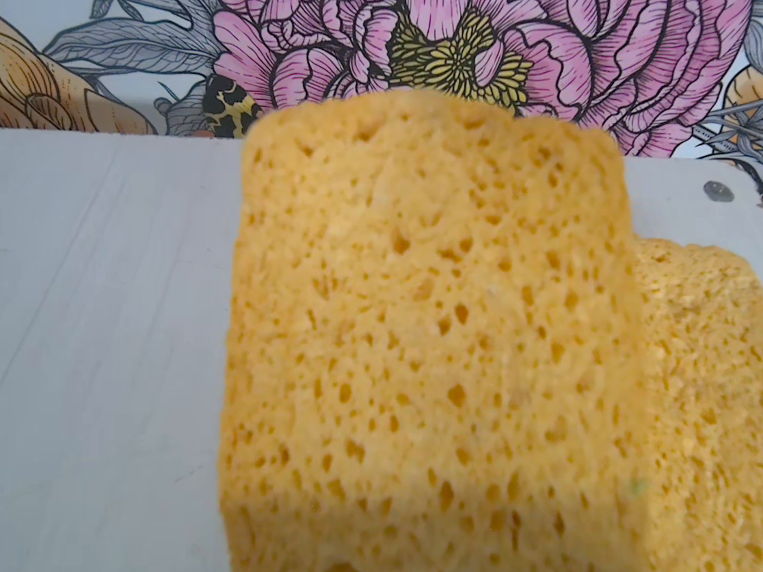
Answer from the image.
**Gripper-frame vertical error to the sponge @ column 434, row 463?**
up: 4 centimetres

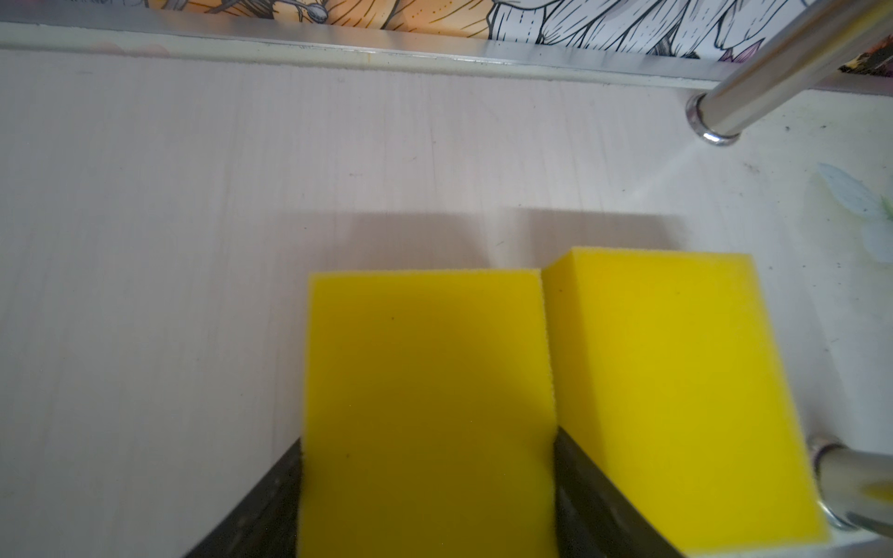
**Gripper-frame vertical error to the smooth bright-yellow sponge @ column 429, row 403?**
up: 2 centimetres

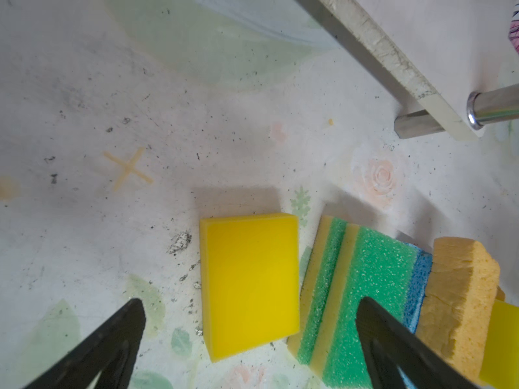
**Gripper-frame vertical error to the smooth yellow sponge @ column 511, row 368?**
down: 17 centimetres

